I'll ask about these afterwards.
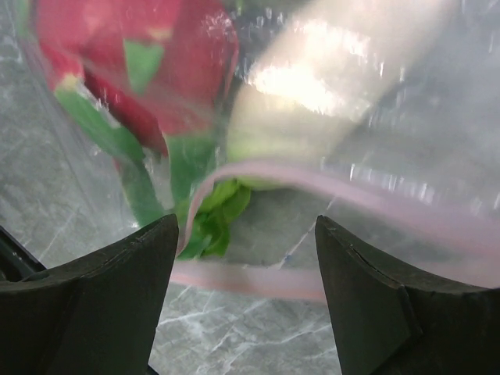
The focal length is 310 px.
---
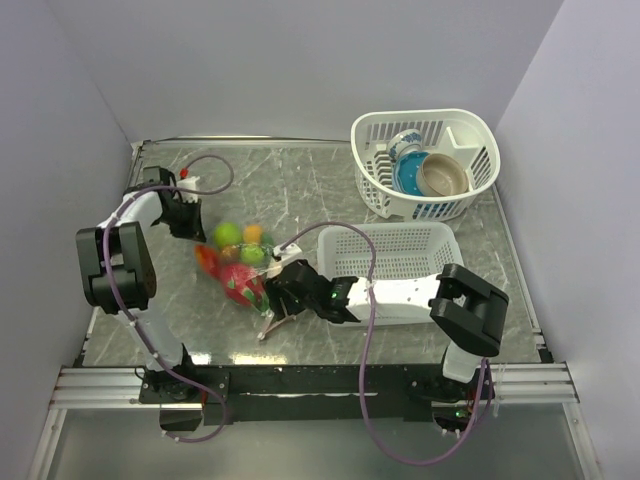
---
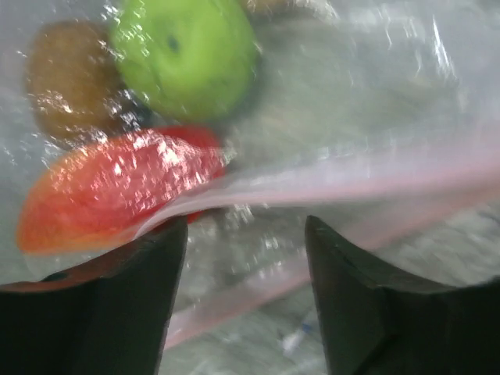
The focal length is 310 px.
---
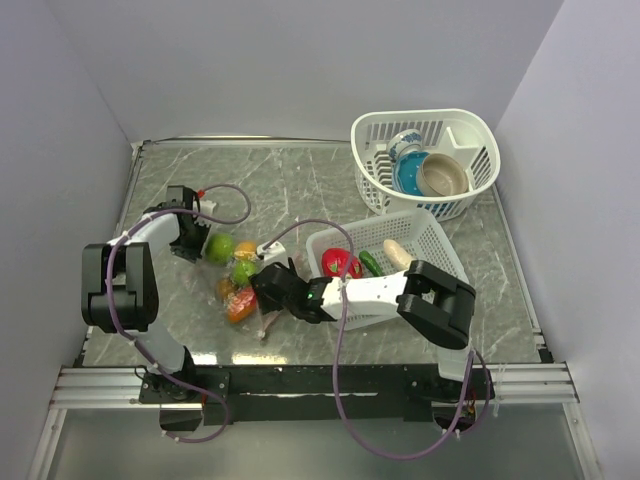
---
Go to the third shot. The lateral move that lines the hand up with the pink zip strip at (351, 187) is 2 inches right.
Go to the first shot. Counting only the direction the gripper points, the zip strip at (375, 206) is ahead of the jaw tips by 1 inch.
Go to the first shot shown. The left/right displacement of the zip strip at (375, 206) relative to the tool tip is 3 inches right.
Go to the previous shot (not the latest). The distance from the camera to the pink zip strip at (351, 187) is 7 inches.
